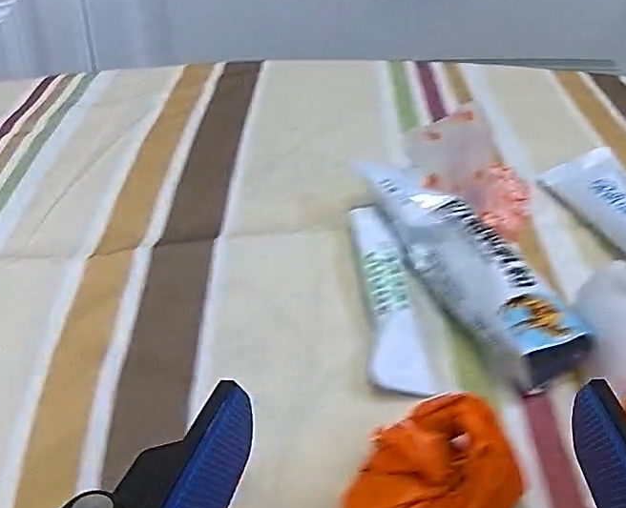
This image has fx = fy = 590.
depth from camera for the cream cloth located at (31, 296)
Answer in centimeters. Approximately 25.0 centimeters.
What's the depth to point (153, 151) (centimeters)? The camera is 34.2 centimeters from point (153, 151).
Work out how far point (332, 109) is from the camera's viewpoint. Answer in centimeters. I'd estimate 37.4 centimeters.
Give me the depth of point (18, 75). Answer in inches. Its depth is about 24.0 inches.
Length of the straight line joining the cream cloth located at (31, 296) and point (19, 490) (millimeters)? It comes to 99 millimeters.
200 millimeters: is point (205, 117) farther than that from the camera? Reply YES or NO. YES
